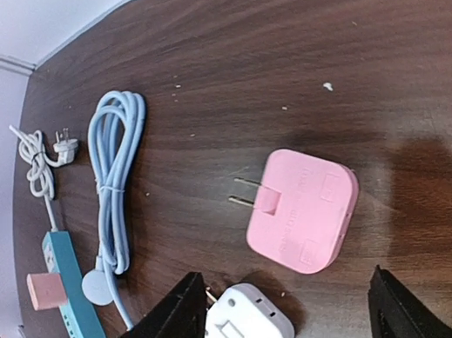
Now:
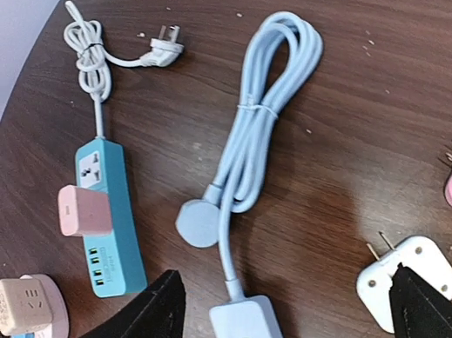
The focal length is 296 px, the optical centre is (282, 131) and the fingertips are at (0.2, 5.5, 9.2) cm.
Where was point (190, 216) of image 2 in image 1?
[88, 283]
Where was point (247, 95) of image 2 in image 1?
[98, 179]
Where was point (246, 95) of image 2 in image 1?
[97, 179]
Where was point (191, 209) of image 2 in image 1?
[87, 278]
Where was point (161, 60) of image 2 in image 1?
[65, 159]
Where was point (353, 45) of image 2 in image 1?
[165, 96]
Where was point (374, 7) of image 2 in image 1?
[180, 45]
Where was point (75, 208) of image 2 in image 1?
[33, 289]
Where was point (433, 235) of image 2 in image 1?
[258, 282]
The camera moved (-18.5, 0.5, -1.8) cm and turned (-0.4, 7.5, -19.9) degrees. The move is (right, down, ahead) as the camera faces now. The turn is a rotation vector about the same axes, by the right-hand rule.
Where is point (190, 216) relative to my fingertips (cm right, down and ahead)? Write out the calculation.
Same point in image 1: (88, 283)
Lens distortion: too large to triangulate
Estimated depth ≈ 20.7 cm
Right of the camera ≈ -6.9 cm
Down from the camera ≈ 6.4 cm
From the fingertips = (right, down, depth) − fingertips = (-6.9, 6.4, 20.7) − (0.2, 5.5, 9.2) = (-7.1, 0.9, 11.5) cm
Between the fingers? no
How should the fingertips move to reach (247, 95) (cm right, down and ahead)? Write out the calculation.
Same point in image 1: (98, 179)
Lens distortion: too large to triangulate
Estimated depth ≈ 24.0 cm
Right of the camera = (x − centre x) × depth ÷ focal length = (247 − 282) × 24.0 ÷ 296 = -2.8 cm
Down from the camera = (y − centre y) × depth ÷ focal length = (95 − 131) × 24.0 ÷ 296 = -2.9 cm
From the fingertips = (right, down, depth) − fingertips = (-2.8, -2.9, 24.0) − (0.2, 5.5, 9.2) = (-3.0, -8.4, 14.8) cm
Between the fingers? no
